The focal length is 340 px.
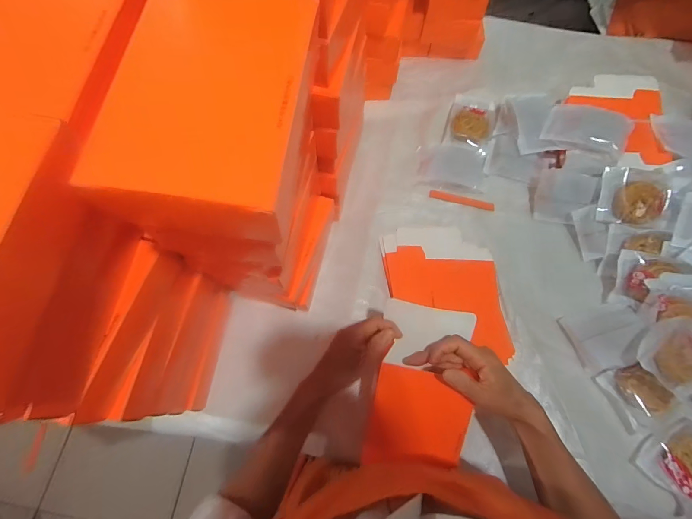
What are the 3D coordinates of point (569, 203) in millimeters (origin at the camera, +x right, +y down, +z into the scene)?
(385, -97, 587)

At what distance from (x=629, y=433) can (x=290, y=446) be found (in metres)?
0.469

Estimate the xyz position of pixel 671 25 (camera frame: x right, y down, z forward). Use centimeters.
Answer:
(77.7, -55.8, 81.1)

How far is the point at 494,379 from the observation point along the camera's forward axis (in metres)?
0.371

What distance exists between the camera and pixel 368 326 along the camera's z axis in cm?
41.3

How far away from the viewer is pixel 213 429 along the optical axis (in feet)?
1.619

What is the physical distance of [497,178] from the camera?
63.6 centimetres

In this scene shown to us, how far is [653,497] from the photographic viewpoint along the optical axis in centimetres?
44.9

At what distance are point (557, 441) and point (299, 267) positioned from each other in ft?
1.214

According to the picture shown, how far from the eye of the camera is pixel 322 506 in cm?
28.5

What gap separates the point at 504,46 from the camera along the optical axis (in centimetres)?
78.6

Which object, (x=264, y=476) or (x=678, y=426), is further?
(x=678, y=426)

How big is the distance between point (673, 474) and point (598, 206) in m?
0.393

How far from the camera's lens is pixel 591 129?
622 mm

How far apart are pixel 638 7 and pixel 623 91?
0.400m

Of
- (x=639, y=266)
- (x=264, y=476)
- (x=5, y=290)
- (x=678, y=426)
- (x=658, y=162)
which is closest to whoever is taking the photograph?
(x=5, y=290)

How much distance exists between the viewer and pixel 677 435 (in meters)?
0.462

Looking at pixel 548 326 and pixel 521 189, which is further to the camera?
pixel 521 189

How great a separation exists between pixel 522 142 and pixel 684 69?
493 mm

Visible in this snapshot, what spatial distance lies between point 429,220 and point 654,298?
0.359m

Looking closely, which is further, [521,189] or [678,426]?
[521,189]

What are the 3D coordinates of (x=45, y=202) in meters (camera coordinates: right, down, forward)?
(-0.177, -0.034, 0.200)

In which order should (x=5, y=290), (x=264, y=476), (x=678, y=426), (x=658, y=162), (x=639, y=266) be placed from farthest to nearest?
(x=658, y=162)
(x=639, y=266)
(x=678, y=426)
(x=264, y=476)
(x=5, y=290)
